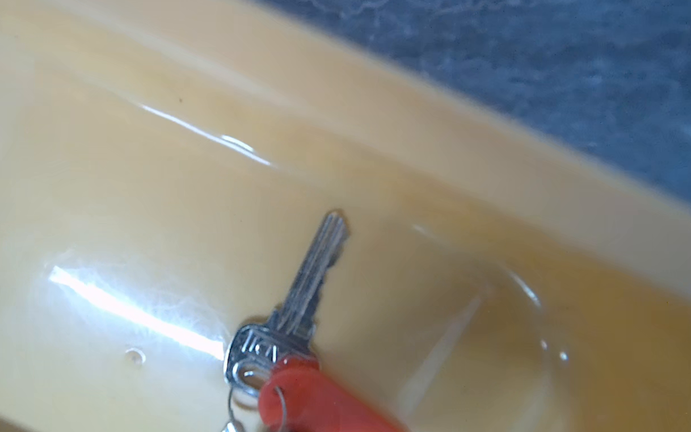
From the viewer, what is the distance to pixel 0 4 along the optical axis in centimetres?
7.8

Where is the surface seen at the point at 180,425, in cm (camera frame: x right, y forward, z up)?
(-4.9, 10.5, -5.8)

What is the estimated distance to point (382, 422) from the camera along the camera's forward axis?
0.107 m

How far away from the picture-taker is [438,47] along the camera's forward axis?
9.2cm

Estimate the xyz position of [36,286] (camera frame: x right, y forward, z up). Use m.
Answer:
(-0.087, 0.093, -0.018)

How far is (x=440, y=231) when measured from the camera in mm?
98

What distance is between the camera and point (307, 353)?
0.102 m

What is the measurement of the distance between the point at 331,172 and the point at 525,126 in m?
0.045

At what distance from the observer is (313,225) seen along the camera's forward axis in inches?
3.74

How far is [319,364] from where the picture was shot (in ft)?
0.338

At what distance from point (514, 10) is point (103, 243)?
0.111 meters

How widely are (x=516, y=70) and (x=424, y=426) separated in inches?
3.44

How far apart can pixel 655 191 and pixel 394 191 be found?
2.34 inches

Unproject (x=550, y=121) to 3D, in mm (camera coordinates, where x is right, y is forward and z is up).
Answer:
(45, 97, 20)

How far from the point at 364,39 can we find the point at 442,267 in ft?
0.178

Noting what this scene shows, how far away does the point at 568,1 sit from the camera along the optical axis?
92mm

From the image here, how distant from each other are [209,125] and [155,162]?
0.016m

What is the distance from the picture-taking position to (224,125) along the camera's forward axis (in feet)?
0.288
